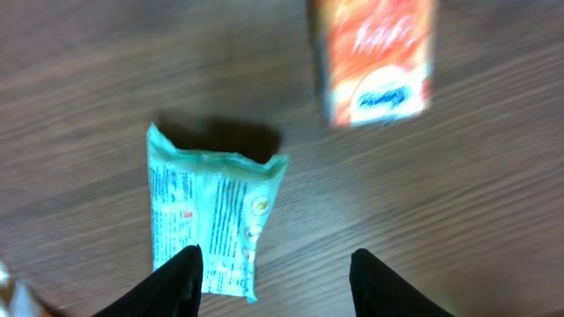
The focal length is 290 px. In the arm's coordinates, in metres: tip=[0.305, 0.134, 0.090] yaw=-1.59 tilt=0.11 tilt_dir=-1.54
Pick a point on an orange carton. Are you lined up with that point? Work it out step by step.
Orange carton: pixel (374, 57)
Spot straight below the gripper: (265, 168)
Error right in the picture ≈ 0.053 m
Error up in the picture ≈ 0.059 m
Picture right, in the arm's axes = (cos(yaw), sin(yaw)) = (cos(-1.59), sin(-1.59)) = (-0.019, -1.000)
Picture up, in the arm's axes = (-sin(yaw), cos(yaw)) = (1.000, -0.019)
Move = error right · picture right + error up · picture up = 0.053 · (-0.019, -1.000) + 0.059 · (1.000, -0.019) = (0.058, -0.054) m
New position = tip + move = (0.305, 0.134) + (0.058, -0.054) = (0.363, 0.080) m
Distance to move = √(0.058² + (-0.054)²) = 0.079 m
Lined up (within 0.02 m)? 0.079 ≥ 0.02, so no
